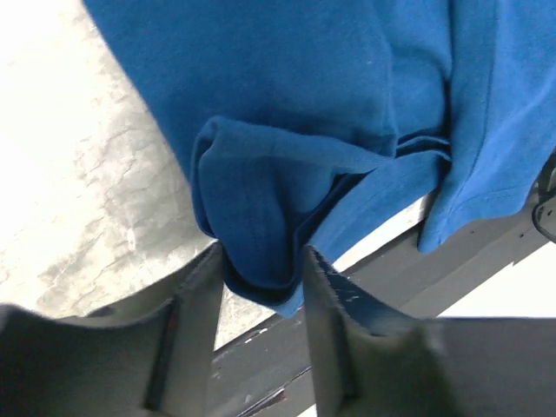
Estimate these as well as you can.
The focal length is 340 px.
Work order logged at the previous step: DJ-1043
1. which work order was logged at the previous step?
The work order logged was DJ-1043.
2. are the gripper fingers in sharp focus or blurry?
The gripper fingers look blurry.
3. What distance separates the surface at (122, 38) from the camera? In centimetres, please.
Around 11.0 cm.
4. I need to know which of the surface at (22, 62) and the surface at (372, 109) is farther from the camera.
The surface at (372, 109) is the farther one.
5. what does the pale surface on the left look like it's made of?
It looks like stone or a stone-effect material, with a marbled pattern.
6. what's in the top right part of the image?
It's a piece of blue cloth, probably part of a garment.
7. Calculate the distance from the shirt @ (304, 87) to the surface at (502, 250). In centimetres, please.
That's roughly 27.2 cm.
